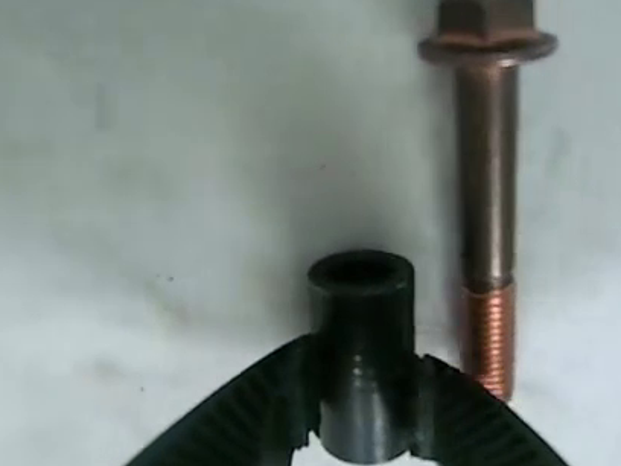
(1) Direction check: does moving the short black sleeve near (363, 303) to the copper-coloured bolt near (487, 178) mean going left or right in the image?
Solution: Right
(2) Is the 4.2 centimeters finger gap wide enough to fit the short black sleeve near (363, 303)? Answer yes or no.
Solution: Yes
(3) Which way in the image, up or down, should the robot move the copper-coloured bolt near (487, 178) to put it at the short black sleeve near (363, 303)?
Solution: Down
